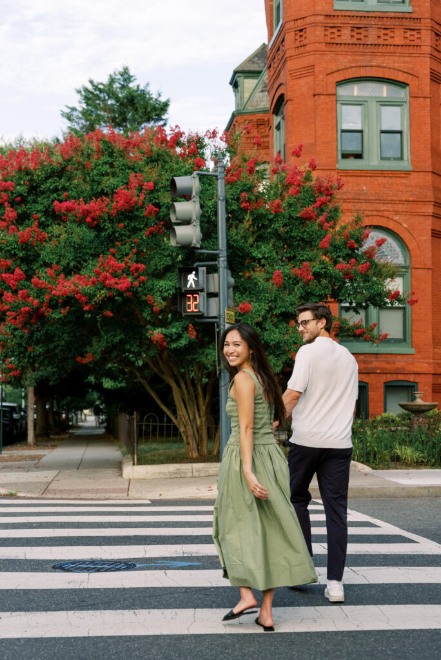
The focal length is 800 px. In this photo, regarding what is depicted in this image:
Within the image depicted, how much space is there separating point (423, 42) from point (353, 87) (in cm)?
224

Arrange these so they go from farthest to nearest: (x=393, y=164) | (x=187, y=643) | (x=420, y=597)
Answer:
(x=393, y=164) → (x=420, y=597) → (x=187, y=643)

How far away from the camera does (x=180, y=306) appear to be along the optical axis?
11438 mm

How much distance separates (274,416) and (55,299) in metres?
9.02

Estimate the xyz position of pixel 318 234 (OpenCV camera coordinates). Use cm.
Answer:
(184, -179, 1507)

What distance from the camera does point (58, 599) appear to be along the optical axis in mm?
5625

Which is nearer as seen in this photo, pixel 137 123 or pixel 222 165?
pixel 222 165

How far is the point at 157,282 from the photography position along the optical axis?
13703 mm

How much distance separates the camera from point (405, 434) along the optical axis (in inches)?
625

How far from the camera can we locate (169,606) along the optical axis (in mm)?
5438

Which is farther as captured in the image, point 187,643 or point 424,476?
point 424,476

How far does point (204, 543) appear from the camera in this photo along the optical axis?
7.84 meters

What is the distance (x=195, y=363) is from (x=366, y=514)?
5811 millimetres

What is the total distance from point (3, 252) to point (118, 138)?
2966 mm

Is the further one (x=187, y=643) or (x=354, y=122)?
(x=354, y=122)

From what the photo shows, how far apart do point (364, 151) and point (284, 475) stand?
17932 millimetres

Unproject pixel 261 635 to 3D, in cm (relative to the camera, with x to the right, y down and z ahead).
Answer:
(24, 181, 475)

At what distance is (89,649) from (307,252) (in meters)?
11.1

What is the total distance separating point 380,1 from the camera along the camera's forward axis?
21672mm

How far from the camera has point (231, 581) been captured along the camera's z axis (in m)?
4.76

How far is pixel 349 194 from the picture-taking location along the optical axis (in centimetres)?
2108

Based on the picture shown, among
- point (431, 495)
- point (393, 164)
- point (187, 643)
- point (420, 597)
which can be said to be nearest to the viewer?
point (187, 643)

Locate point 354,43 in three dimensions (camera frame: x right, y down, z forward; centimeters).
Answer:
(358, -768, 2145)
